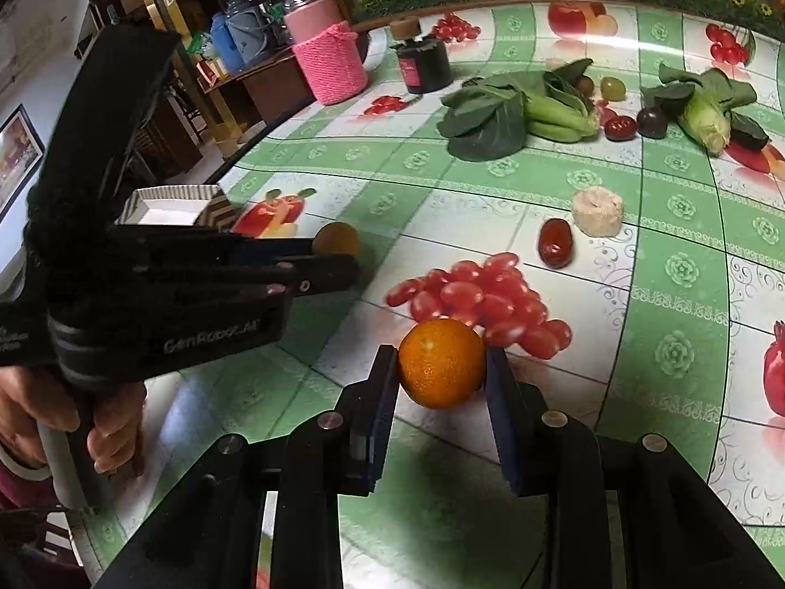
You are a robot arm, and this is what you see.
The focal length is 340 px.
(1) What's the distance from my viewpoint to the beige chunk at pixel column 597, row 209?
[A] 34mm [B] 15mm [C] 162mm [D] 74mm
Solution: [C] 162mm
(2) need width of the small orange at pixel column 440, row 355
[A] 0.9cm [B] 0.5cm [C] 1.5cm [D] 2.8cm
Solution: [D] 2.8cm
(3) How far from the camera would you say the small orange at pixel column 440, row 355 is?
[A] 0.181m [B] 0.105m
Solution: [B] 0.105m
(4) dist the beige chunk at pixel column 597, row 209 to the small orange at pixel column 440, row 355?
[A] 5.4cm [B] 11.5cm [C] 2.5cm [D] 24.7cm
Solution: [B] 11.5cm
